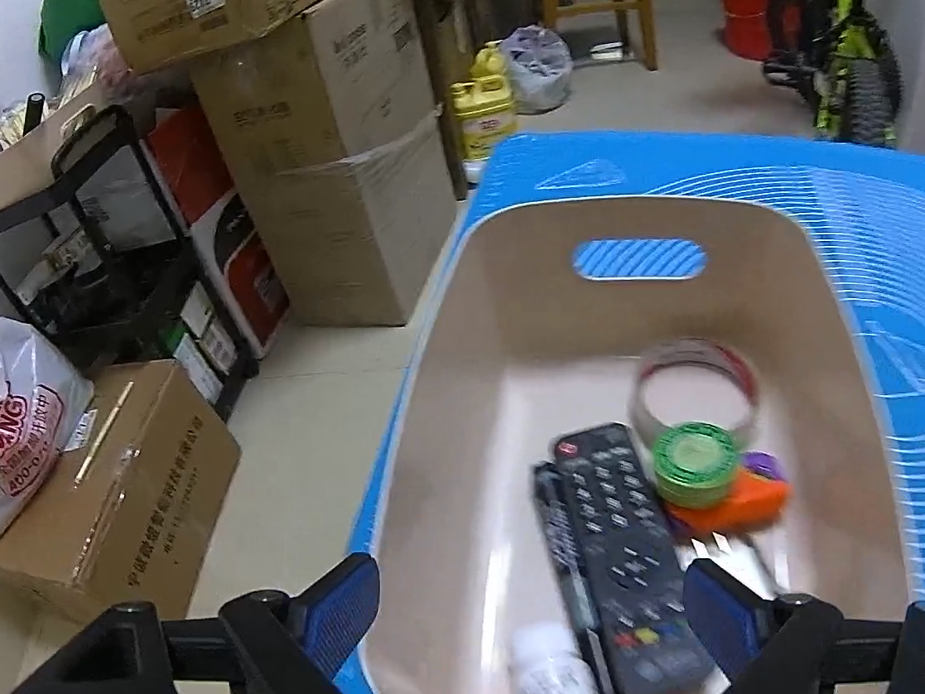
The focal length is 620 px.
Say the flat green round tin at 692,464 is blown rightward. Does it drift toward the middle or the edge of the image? the edge
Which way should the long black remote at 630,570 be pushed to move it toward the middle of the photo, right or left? left
